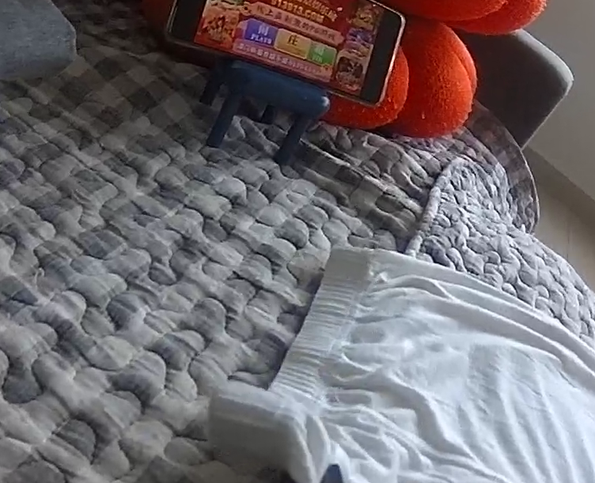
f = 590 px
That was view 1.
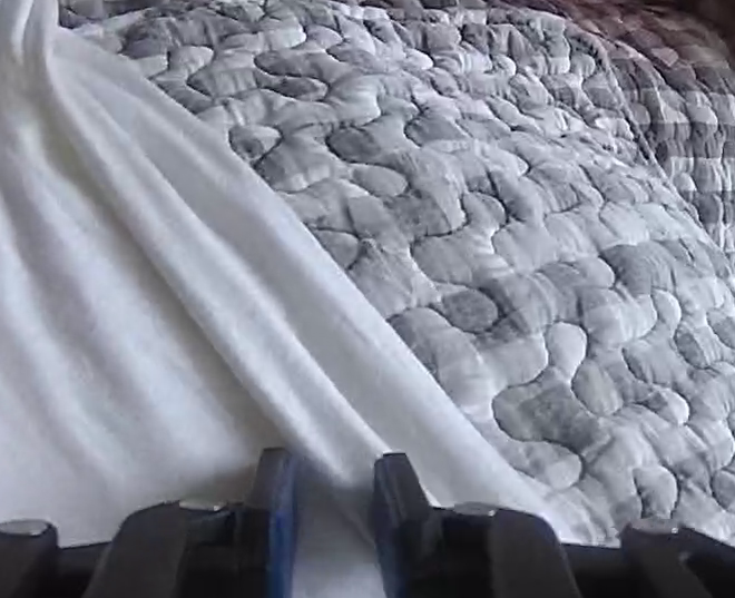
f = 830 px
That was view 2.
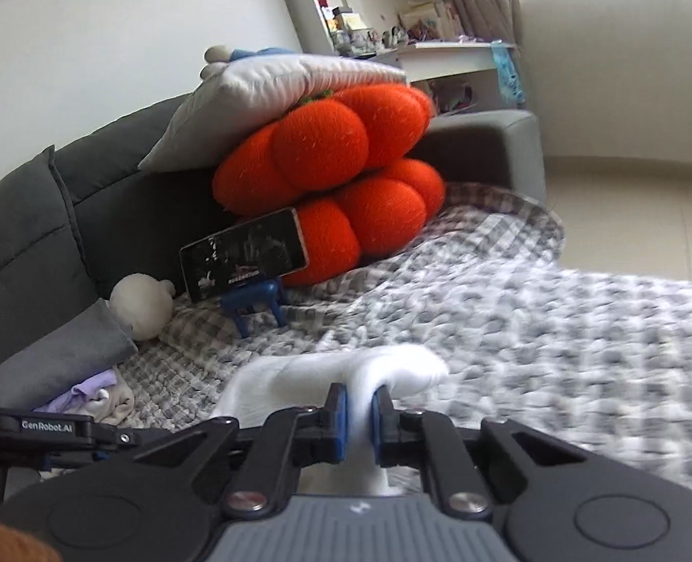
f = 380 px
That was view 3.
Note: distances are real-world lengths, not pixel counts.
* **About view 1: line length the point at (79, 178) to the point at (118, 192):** 0.9 inches
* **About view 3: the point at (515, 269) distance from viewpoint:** 14.2 inches
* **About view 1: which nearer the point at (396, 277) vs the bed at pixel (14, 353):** the bed at pixel (14, 353)
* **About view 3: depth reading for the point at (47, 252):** 21.2 inches
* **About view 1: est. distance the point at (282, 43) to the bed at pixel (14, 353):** 10.3 inches
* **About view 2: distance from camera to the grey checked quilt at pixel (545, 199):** 9.8 inches
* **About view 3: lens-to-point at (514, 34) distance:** 58.7 inches
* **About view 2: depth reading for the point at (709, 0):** 18.5 inches
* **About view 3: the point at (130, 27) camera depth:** 29.6 inches
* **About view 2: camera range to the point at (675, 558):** 3.2 inches
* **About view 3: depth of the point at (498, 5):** 54.6 inches
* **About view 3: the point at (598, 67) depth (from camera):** 51.7 inches
